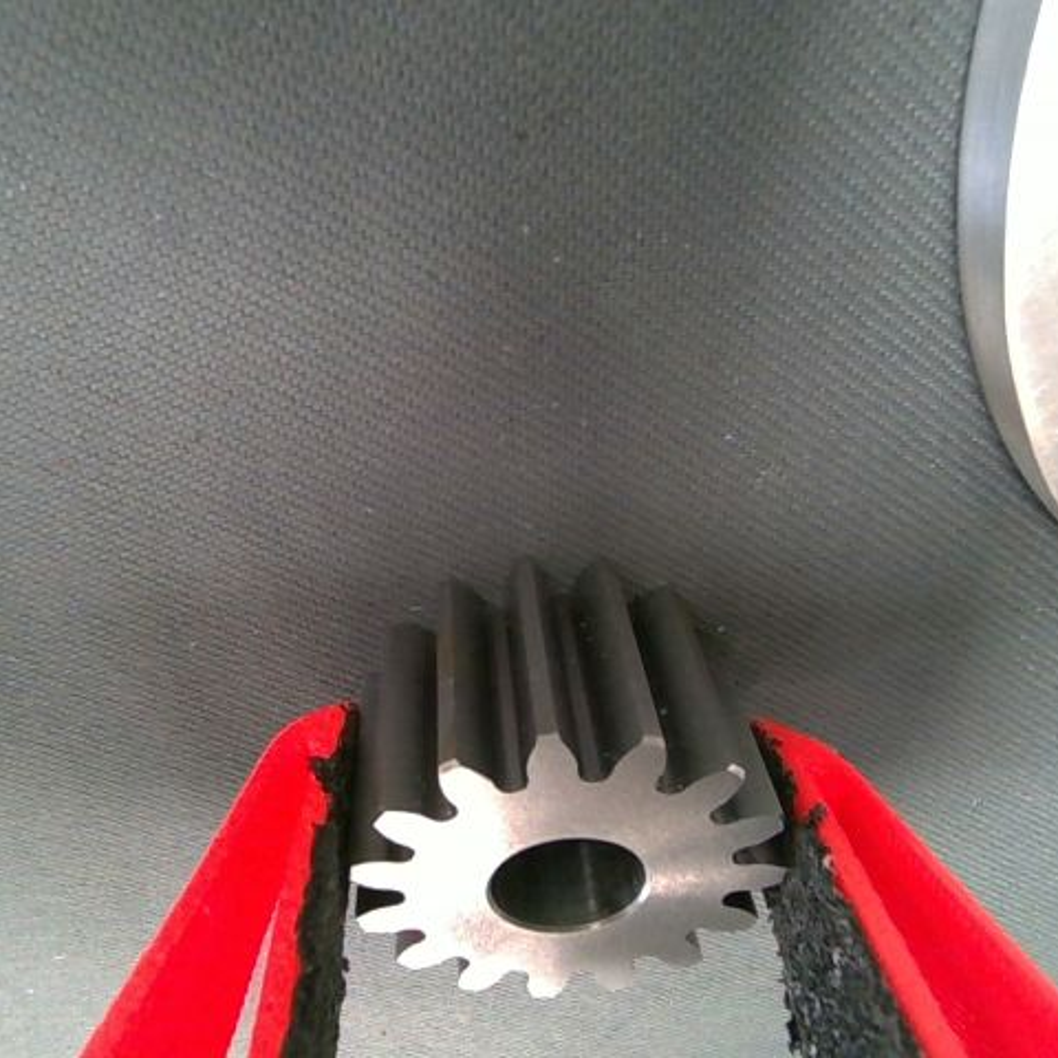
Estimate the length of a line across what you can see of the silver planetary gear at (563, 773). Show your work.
True size ≈ 3.8 cm
Endpoints: (556, 594), (572, 975)
Size in pixels = √((572 − 556)² + (975 − 594)²) = 381 px
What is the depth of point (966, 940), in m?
0.063
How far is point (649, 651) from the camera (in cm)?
8.8
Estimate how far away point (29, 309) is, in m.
0.072
